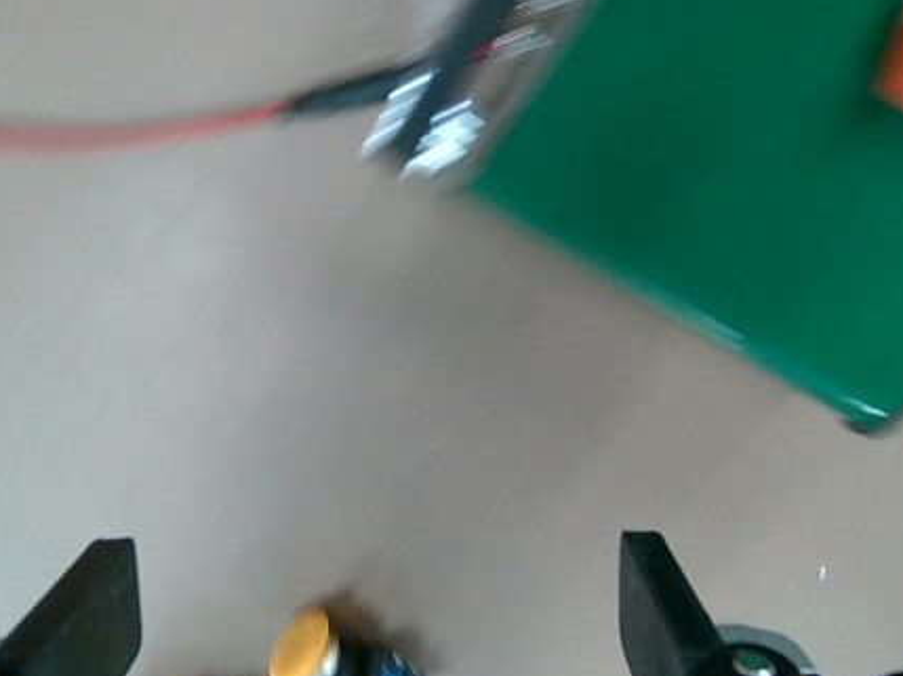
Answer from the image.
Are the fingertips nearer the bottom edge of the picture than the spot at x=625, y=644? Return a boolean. False
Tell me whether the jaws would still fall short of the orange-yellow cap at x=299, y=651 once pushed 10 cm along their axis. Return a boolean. True
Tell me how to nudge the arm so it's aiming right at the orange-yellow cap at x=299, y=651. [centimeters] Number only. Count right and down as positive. [-5.6, 15.4]
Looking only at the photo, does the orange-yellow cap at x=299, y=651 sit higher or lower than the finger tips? Lower
